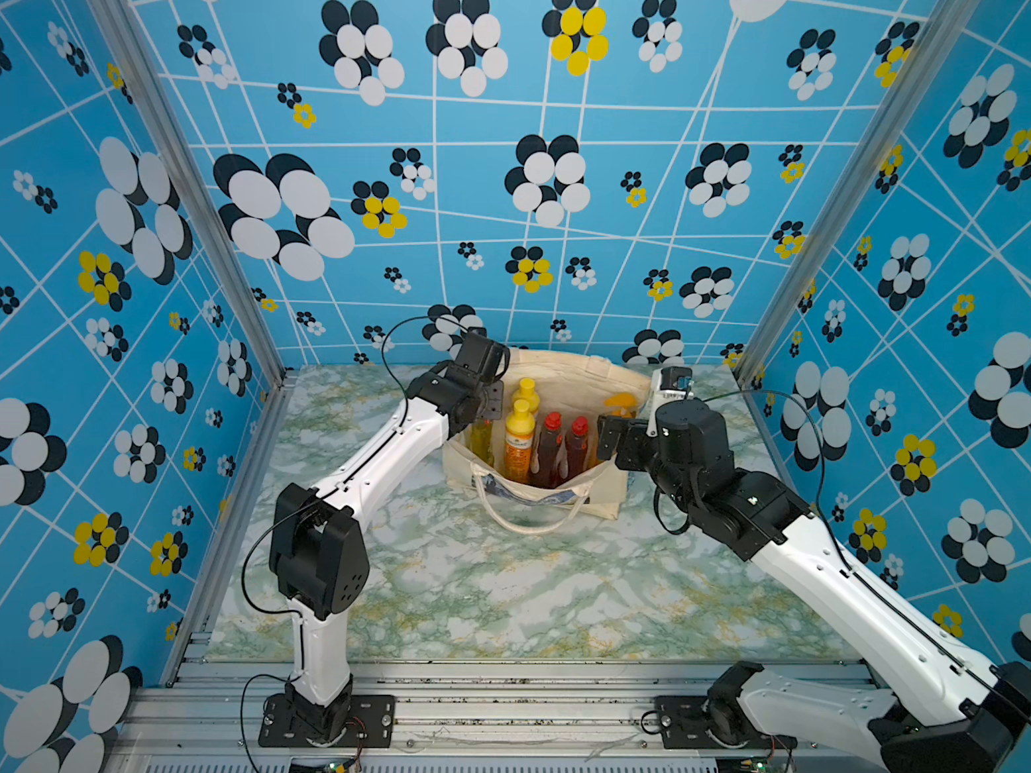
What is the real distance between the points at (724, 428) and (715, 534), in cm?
11.1
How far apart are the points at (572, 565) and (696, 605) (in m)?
0.224
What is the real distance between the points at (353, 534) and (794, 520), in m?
0.433
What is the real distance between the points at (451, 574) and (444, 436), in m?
0.397
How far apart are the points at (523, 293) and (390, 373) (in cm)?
53.1
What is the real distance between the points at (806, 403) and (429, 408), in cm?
88.0
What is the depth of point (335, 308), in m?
1.124
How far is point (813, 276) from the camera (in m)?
1.005
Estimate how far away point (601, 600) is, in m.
0.877
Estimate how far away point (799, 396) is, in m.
1.061
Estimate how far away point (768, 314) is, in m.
1.111
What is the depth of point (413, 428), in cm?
57.7
